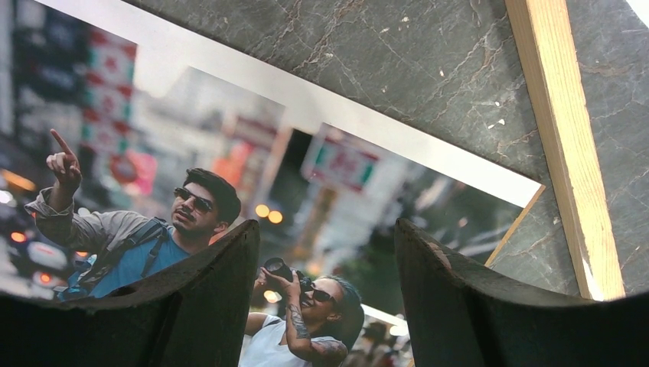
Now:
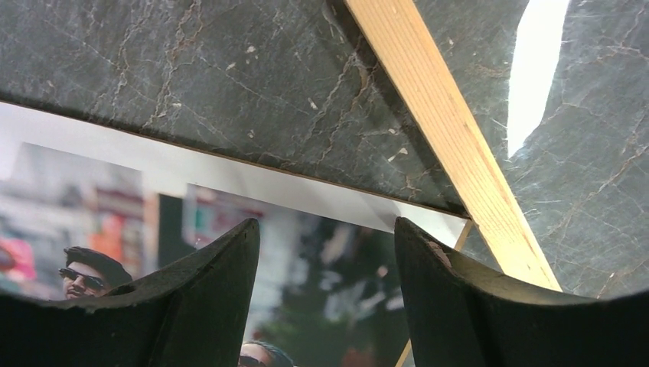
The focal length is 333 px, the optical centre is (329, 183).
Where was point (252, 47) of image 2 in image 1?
[406, 18]
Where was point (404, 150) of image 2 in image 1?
[502, 121]
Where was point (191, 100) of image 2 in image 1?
[343, 53]
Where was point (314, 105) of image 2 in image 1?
[442, 73]
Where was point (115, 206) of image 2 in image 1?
[250, 134]
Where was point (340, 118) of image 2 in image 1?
[460, 87]
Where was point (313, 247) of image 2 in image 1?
[411, 193]
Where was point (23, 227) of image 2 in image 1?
[156, 144]
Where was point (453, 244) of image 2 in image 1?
[525, 204]
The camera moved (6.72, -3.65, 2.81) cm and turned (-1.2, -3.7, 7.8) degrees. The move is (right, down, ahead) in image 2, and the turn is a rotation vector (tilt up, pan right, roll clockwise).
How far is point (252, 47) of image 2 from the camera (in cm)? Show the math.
In image 1: (406, 18)
Lens distortion: small
With the camera's turn undone = (406, 18) rotated by (1.2, 3.7, -7.8) degrees = (406, -4)
Disparity in x = 406 - 252 = 154 px
Pixels from centre = 406 - 329 = 77 px
Depth = (focal length · move right - pixels from centre · move ahead) / disparity = (333 · 6.72 - 77 · 2.81) / 154 = (2237.76 - 216.37) / 154 = 2021.39 / 154 = 13.1 cm
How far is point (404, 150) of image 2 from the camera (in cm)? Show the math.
In image 1: (502, 121)
Lens distortion: small
With the camera's turn undone = (502, 121) rotated by (1.2, 3.7, -7.8) degrees = (520, 86)
Disparity in x = 520 - 404 = 116 px
Pixels from centre = 520 - 329 = 191 px
Depth = (focal length · move right - pixels from centre · move ahead) / disparity = (333 · 6.72 - 191 · 2.81) / 116 = (2237.76 - 536.71) / 116 = 1701.05 / 116 = 14.7 cm
